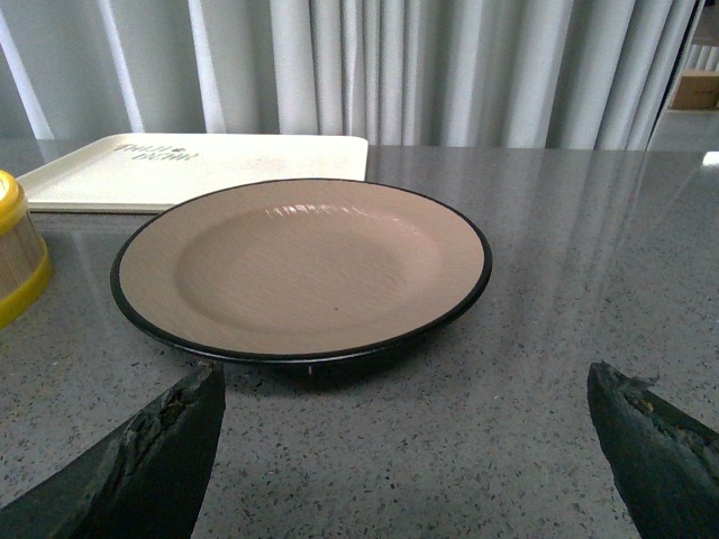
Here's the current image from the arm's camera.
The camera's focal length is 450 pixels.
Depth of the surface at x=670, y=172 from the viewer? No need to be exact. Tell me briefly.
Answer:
Looks like 23 inches.
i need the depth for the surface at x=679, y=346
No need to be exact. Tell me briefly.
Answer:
11 inches.
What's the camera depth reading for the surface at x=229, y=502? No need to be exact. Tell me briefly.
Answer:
Depth: 7 inches.
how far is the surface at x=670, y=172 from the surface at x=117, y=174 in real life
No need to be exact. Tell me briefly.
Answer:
Approximately 28 inches.
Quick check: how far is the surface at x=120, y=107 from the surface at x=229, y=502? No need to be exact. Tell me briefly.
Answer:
Around 28 inches.
